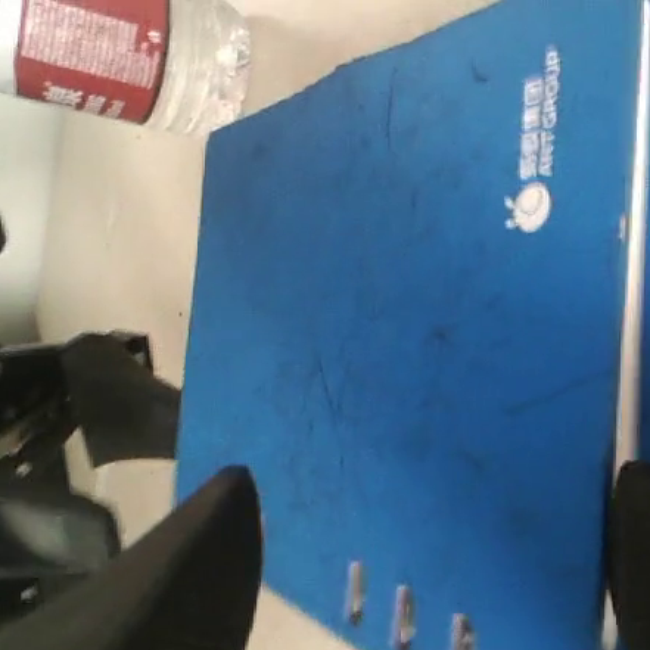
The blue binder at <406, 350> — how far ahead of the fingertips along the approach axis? 3.5 cm in the pointing direction.
